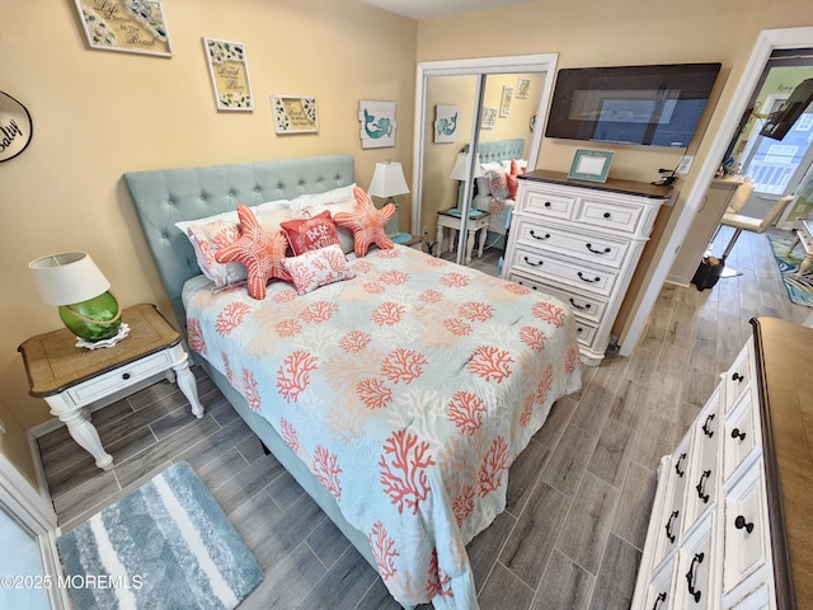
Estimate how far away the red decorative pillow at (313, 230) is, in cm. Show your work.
Endpoints: (286, 240), (336, 226)
Physical size ≈ 31.4 cm
Size in the image = √((336 - 286)² + (240 - 226)²) = 52 px
Focal length ≈ 330 px
Distance from the camera = focal length · physical size / size in the image = 330 · 31.4 / 52 = 199.3 cm
